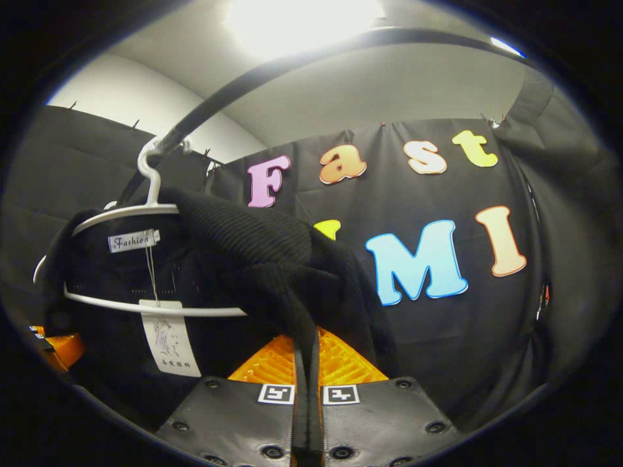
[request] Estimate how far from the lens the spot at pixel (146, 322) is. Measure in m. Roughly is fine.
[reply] 0.13 m
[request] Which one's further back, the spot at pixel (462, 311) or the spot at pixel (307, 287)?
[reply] the spot at pixel (462, 311)
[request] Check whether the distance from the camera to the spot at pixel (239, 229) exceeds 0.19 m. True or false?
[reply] false
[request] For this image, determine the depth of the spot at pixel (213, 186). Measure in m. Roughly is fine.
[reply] 1.19 m
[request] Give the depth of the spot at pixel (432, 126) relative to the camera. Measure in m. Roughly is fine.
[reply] 0.79 m
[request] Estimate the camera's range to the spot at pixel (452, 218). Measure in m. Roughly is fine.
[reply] 0.63 m
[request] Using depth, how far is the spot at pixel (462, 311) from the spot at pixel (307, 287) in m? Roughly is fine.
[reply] 0.69 m
